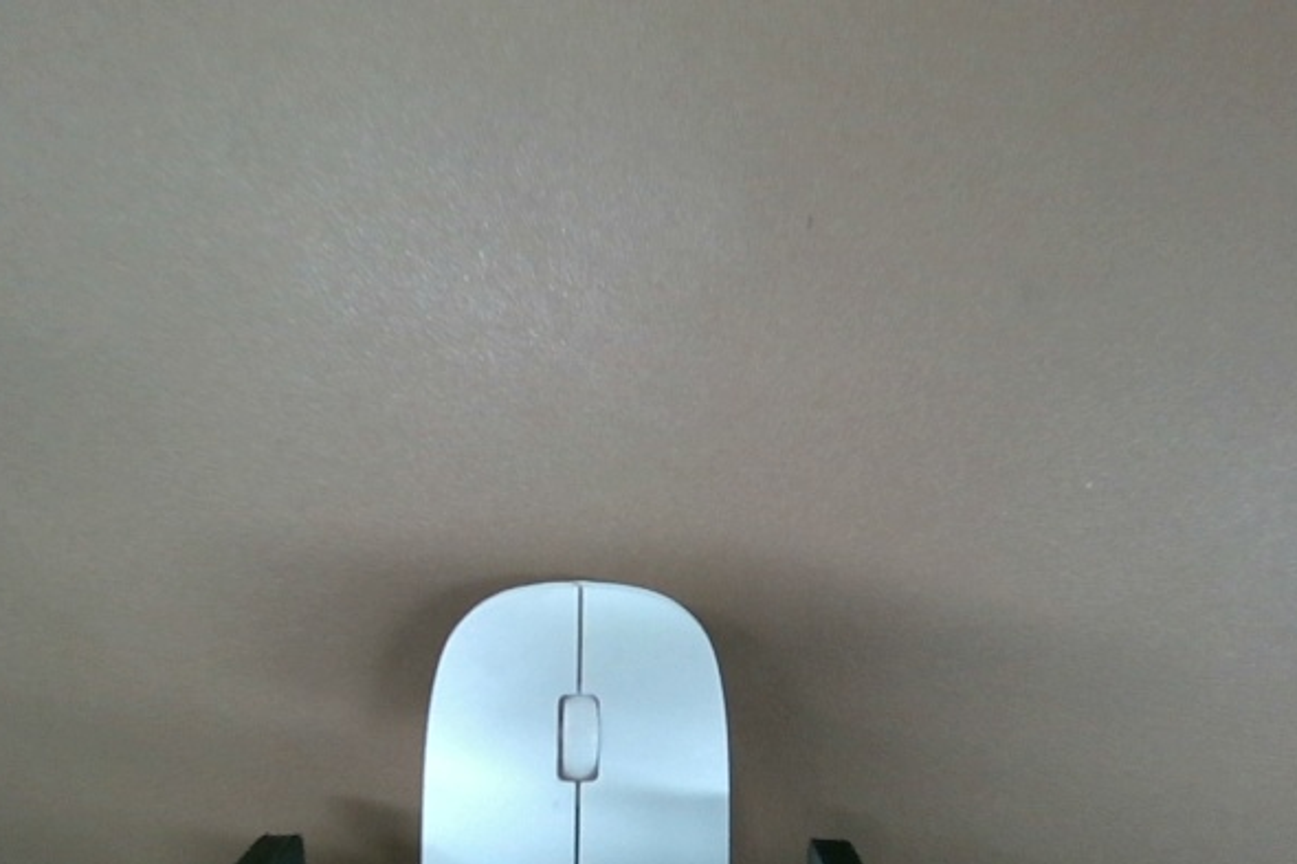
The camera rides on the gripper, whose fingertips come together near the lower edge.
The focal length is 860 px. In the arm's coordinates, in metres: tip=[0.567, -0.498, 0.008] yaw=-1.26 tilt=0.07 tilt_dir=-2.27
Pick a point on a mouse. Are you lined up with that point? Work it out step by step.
Mouse: at (577, 785)
Spot straight below the gripper: (557, 859)
Error right in the picture ≈ 0.004 m
Error up in the picture ≈ 0.016 m
Picture right, in the arm's axes = (cos(yaw), sin(yaw)) = (cos(-1.26), sin(-1.26)) = (0.306, -0.952)
Picture up, in the arm's axes = (-sin(yaw), cos(yaw)) = (0.952, 0.306)
Move = error right · picture right + error up · picture up = 0.004 · (0.306, -0.952) + 0.016 · (0.952, 0.306) = (0.016, 0.001) m
Goal = tip + move = (0.567, -0.498) + (0.016, 0.001) = (0.583, -0.497) m
Distance to move = √(0.016² + 0.001²) = 0.016 m
Lined up (within 0.02 m)? 0.016 < 0.02, so yes
